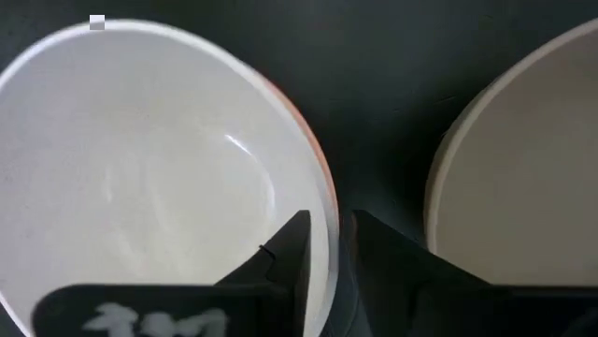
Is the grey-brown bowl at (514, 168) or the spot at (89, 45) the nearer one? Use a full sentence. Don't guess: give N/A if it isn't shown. Of the grey-brown bowl at (514, 168) and the spot at (89, 45), nearest the camera position is the spot at (89, 45).
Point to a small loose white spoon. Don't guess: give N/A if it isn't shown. N/A
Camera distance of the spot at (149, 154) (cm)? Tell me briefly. The spot at (149, 154) sits 17.2 centimeters from the camera.
